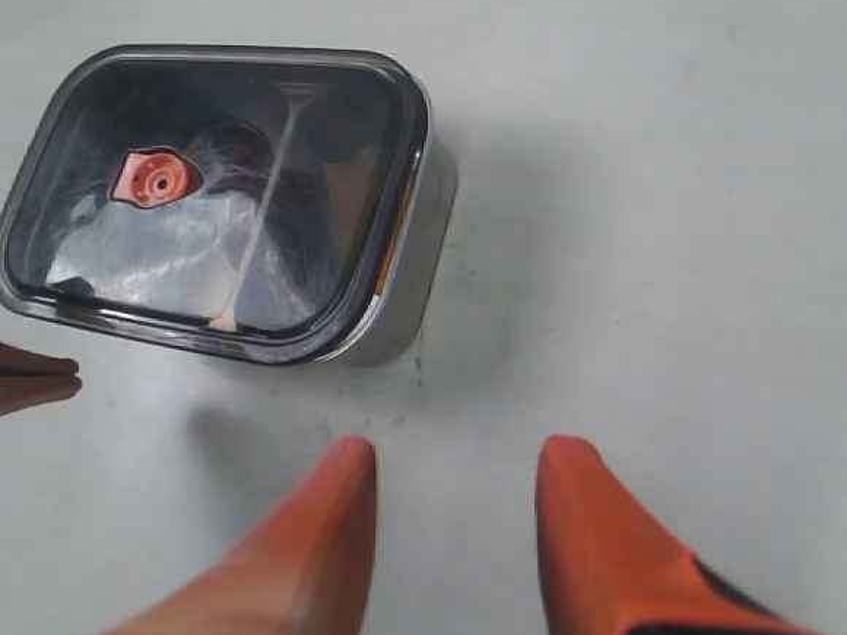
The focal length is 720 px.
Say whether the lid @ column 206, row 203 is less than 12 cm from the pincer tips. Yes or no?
no
